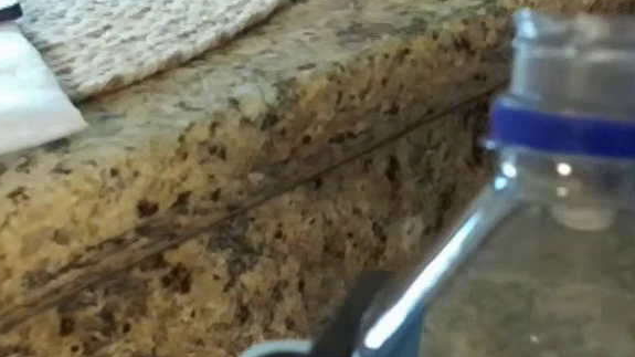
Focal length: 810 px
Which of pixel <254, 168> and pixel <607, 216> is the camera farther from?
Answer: Pixel <254, 168> sits farther back.
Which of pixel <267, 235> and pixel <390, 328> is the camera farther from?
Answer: Pixel <267, 235> sits farther back.
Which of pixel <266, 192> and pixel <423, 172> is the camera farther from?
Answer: Pixel <423, 172> sits farther back.
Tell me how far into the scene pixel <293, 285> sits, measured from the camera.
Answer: Pixel <293, 285> sits about 307 mm away.
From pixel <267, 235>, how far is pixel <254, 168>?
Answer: 35 mm or so.
